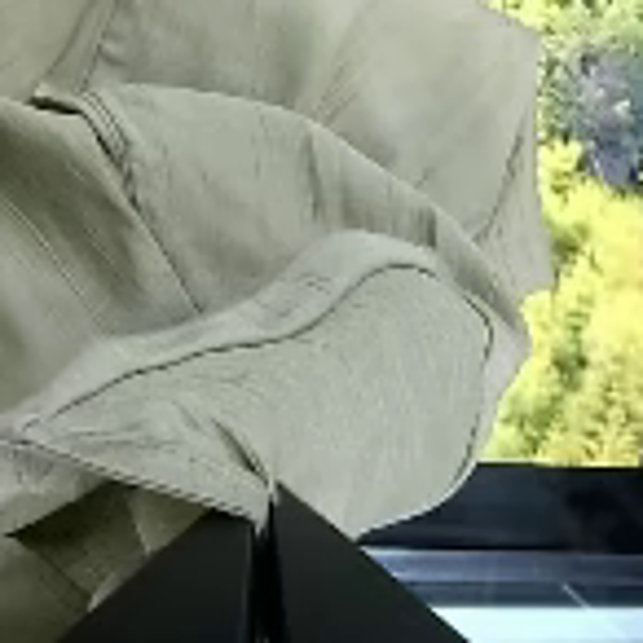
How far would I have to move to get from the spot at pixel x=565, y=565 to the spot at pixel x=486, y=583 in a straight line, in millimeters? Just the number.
35
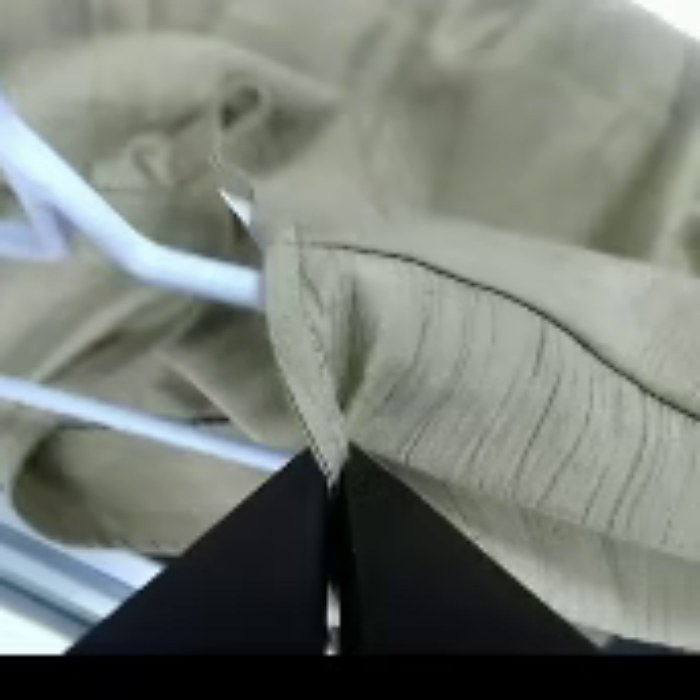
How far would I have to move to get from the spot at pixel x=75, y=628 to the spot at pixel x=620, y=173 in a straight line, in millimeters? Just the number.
301
